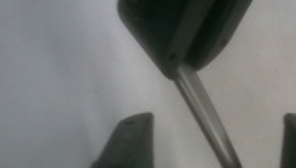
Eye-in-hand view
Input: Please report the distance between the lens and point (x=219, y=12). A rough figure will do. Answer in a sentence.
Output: Point (x=219, y=12) sits about 9 centimeters away.
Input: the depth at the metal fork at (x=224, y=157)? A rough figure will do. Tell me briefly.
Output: Depth: 10 centimeters.
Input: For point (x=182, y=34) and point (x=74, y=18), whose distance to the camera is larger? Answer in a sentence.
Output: Point (x=74, y=18) lies farther out.
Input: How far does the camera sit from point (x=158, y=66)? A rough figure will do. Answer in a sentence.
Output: That's 10 centimeters.
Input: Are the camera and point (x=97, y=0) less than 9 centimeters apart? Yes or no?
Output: No
